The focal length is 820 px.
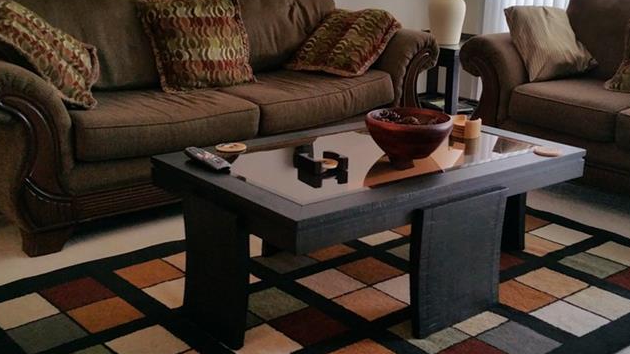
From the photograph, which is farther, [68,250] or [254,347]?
[68,250]

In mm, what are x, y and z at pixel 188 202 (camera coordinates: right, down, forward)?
(-370, 75, 2411)

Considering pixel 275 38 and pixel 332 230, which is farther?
pixel 275 38

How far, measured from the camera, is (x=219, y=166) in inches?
94.5

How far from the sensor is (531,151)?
276 cm

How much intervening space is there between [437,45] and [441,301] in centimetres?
204

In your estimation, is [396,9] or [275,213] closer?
[275,213]

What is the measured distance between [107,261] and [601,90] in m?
2.31

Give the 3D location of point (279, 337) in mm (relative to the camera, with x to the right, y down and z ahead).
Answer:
(-104, 472, 2412)

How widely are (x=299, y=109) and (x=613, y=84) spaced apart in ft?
4.81

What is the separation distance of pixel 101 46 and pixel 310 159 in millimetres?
1526

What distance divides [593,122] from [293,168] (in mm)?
1610

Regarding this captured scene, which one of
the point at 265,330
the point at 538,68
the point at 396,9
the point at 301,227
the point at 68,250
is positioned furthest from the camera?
the point at 396,9

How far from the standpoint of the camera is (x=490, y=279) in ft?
8.49

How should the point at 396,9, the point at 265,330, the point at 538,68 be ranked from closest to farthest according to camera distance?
the point at 265,330
the point at 538,68
the point at 396,9

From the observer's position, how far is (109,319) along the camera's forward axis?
2505 mm

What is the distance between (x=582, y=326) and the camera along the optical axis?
250cm

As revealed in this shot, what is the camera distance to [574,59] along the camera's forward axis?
3977 mm

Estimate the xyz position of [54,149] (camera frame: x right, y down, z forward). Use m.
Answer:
(-0.92, -0.10, 2.92)

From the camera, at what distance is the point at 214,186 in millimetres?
2297

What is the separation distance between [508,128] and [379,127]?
62.0 inches

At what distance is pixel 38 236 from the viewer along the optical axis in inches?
117

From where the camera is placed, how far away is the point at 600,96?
3.61m
